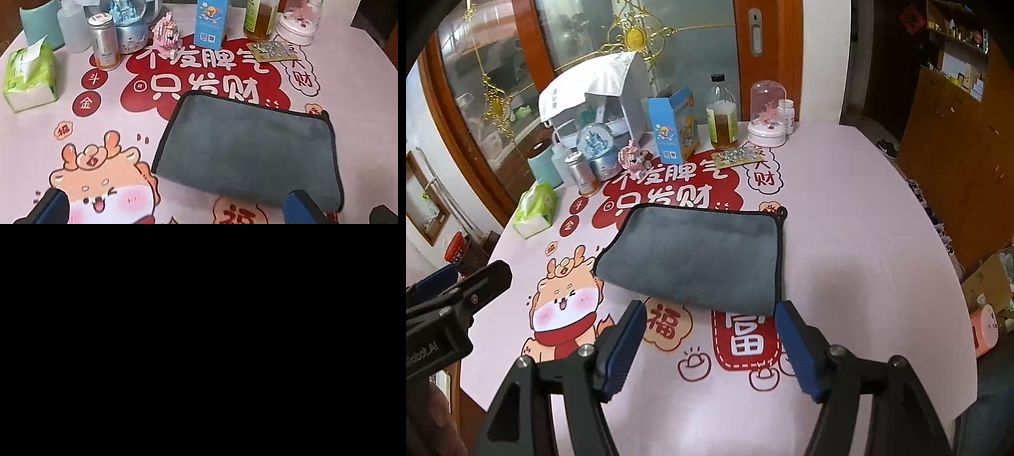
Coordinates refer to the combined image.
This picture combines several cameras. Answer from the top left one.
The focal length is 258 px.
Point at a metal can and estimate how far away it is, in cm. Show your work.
Location: (104, 39)
Endpoints: (91, 43), (117, 39)
Size in pixels = √((117 - 91)² + (43 - 39)²) = 26 px
True size ≈ 5.0 cm
Depth = focal length × true size / size in pixels = 258 × 5.0 / 26 = 49.6 cm
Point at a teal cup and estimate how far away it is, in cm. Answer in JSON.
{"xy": [41, 18], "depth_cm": 49.0}
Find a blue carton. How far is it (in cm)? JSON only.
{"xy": [213, 10], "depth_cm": 48.8}
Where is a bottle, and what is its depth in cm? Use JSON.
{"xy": [261, 1], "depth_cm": 51.0}
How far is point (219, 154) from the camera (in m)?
0.381
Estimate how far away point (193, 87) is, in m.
0.489
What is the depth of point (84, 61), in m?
0.538
